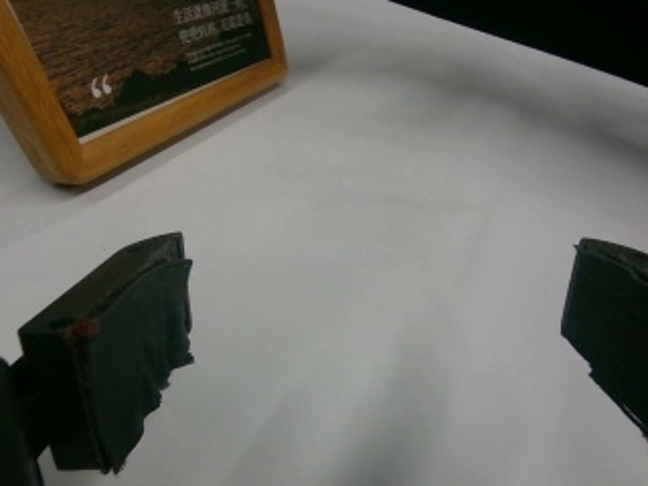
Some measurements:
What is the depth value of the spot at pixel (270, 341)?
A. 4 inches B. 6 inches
B

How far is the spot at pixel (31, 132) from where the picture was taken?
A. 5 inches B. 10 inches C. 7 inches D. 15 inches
C

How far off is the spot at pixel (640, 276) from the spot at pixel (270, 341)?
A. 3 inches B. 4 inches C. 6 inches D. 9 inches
B

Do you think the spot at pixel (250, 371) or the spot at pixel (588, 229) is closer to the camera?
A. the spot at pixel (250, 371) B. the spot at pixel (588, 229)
A

